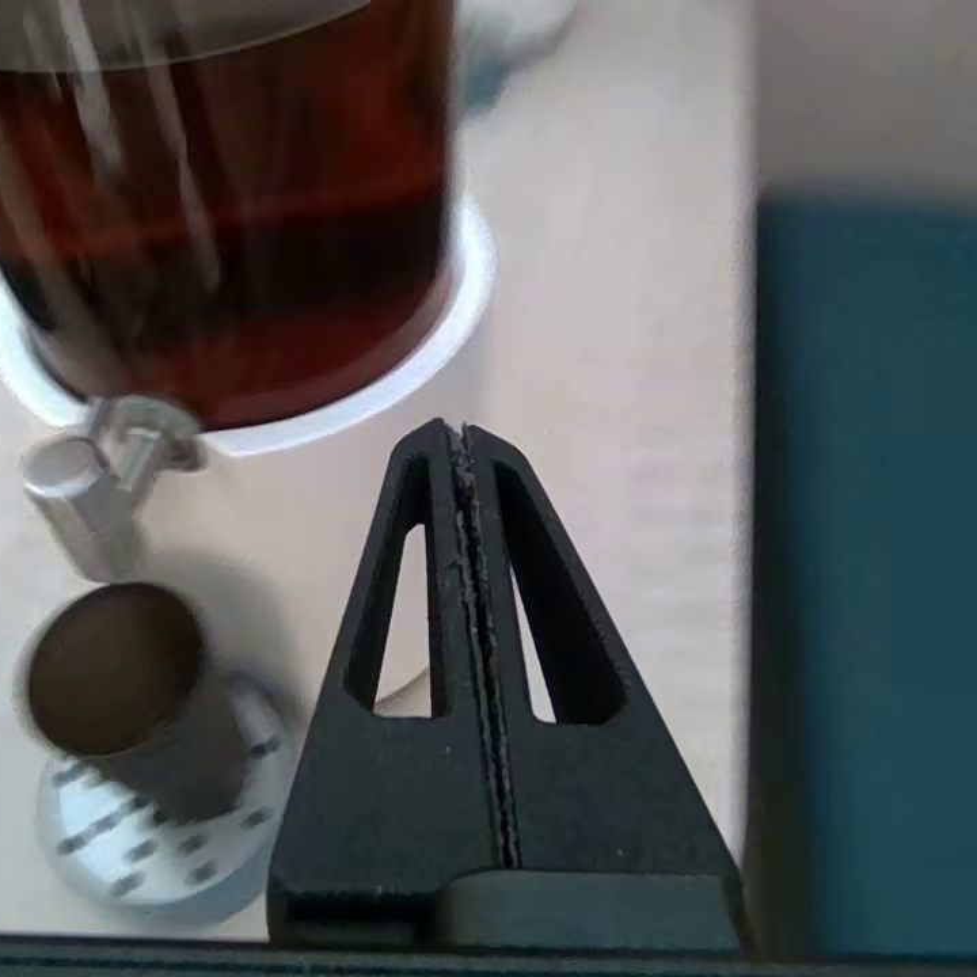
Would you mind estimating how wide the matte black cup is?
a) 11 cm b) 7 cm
b)
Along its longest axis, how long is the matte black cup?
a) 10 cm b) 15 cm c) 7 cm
a)
